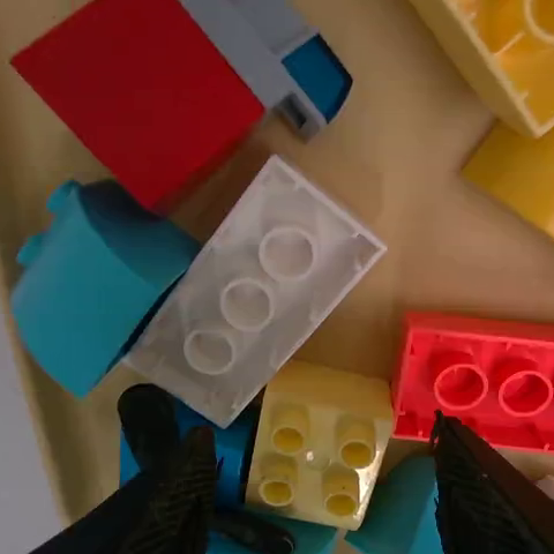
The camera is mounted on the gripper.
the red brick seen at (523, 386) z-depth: 4.6 in
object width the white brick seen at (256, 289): 1.3 in
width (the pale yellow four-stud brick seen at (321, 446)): 1.3 in
